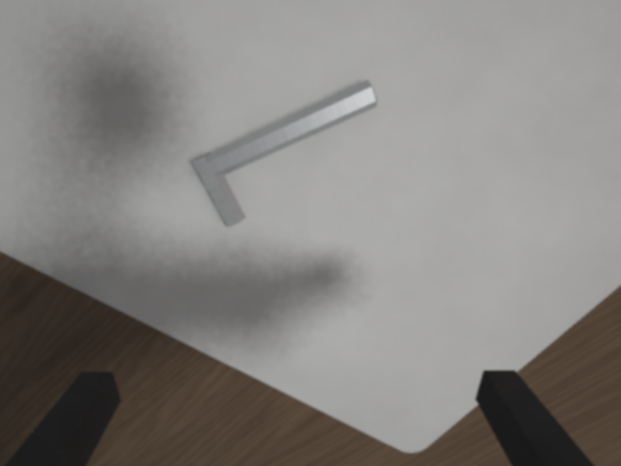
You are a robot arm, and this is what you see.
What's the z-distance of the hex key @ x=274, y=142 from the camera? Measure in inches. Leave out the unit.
5.7
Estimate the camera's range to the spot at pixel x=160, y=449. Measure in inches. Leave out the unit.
8.5
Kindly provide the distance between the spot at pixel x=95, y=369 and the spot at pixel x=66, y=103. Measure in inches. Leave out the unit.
5.3
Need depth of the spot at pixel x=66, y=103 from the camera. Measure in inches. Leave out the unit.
5.8
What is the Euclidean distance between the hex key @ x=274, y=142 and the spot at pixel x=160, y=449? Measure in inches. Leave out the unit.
7.7
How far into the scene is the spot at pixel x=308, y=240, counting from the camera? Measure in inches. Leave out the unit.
6.6
